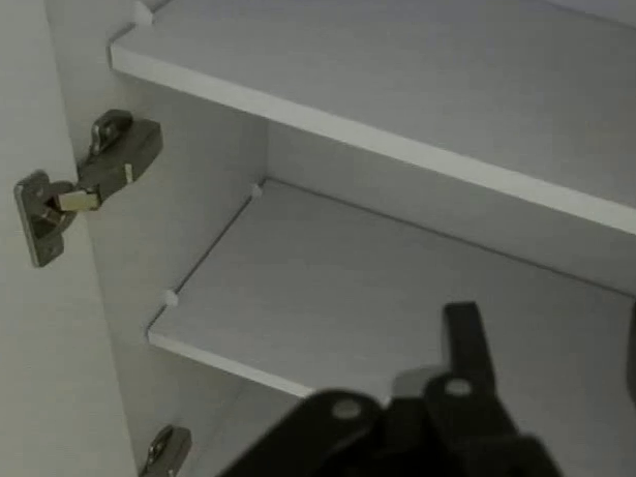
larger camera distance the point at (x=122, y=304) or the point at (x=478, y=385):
the point at (x=122, y=304)
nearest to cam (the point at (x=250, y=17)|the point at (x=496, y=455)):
the point at (x=496, y=455)
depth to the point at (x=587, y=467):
57.1 centimetres
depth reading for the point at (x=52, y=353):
52.1 centimetres
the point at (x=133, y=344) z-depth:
62.7 centimetres
